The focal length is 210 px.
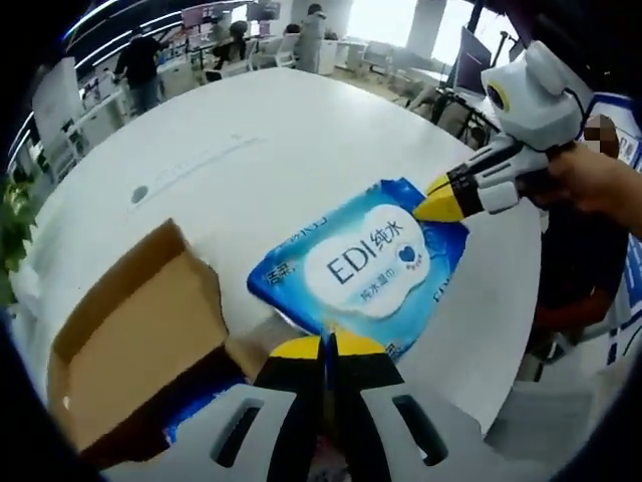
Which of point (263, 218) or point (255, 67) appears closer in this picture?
point (263, 218)

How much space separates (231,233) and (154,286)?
11.1cm

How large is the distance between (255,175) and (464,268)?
31.9 cm

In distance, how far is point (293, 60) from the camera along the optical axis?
216.4 centimetres

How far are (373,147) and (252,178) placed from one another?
22.4 centimetres

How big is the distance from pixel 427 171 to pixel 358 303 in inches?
12.20

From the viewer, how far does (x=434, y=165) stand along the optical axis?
1.181 ft

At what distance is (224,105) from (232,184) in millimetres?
353

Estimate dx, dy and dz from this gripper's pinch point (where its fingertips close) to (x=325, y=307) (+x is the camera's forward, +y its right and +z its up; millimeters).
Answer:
(7, 0, 6)

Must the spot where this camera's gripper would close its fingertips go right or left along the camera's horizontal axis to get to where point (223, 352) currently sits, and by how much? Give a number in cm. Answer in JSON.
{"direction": "left", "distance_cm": 5.7}

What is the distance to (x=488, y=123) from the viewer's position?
0.401 meters

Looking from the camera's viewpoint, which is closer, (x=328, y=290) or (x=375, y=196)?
(x=328, y=290)

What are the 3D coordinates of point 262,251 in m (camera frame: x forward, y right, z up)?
(0.221, -0.072, -0.013)

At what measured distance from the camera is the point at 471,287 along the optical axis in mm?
222

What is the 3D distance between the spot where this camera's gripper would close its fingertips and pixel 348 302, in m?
0.020

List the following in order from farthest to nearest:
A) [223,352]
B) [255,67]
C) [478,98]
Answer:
1. [255,67]
2. [478,98]
3. [223,352]

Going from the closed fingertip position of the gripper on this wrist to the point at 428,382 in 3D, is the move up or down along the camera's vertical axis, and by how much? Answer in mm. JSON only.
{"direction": "down", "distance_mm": 92}

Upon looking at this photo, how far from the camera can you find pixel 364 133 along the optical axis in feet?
1.276

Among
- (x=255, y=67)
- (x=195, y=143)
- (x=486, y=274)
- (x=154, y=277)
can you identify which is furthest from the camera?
(x=255, y=67)

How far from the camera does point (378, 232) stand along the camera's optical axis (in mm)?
165

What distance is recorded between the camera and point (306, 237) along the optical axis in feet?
0.500

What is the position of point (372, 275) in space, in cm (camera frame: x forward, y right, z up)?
(14.6, 3.1, -2.6)

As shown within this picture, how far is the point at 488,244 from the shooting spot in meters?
0.265

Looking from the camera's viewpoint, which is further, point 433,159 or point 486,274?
point 433,159

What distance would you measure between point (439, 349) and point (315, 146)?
1.145 ft

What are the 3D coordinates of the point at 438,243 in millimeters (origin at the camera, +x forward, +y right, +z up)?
(171, 98, -4)

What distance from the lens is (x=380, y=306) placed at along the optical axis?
136 millimetres
